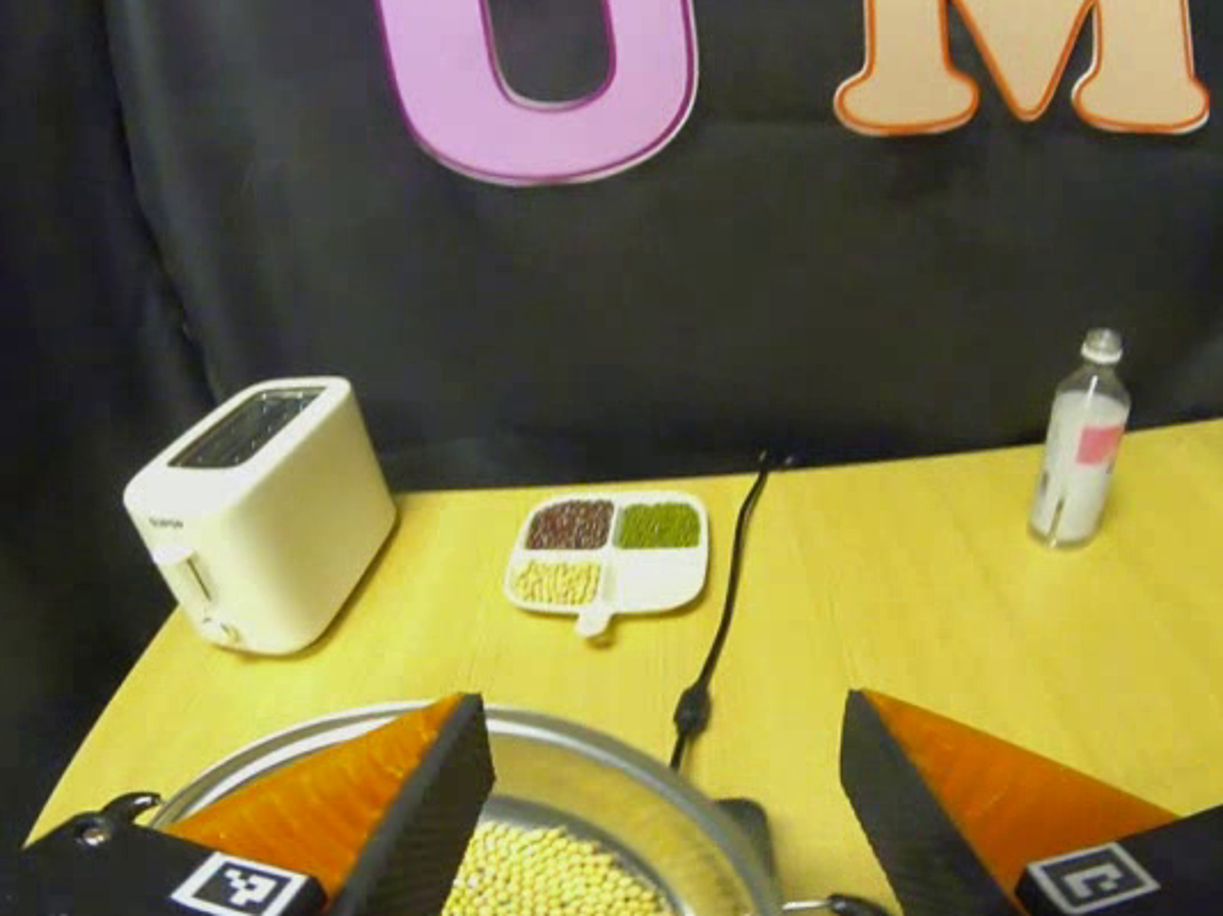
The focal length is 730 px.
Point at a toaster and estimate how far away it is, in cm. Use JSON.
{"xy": [259, 509], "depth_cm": 43.6}
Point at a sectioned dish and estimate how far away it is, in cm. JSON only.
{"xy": [608, 555], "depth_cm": 55.8}
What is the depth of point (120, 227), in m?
0.568
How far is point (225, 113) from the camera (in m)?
0.557
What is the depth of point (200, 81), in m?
0.542
